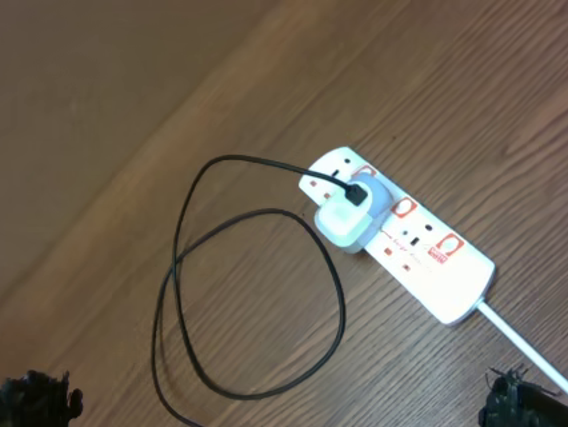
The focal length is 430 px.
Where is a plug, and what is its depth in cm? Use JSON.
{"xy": [352, 214], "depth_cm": 38.2}
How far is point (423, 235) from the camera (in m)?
0.38
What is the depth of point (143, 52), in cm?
53.8
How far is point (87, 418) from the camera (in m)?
0.52
